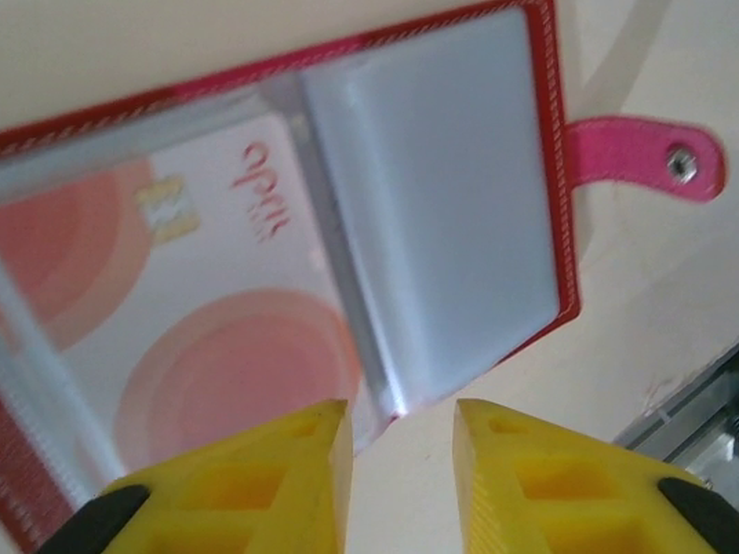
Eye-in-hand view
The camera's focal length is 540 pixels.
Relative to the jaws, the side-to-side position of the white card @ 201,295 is 4 centimeters left.
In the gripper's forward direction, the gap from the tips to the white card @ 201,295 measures 2 centimeters.
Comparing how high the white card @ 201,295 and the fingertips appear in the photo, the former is higher.
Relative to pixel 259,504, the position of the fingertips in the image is higher.
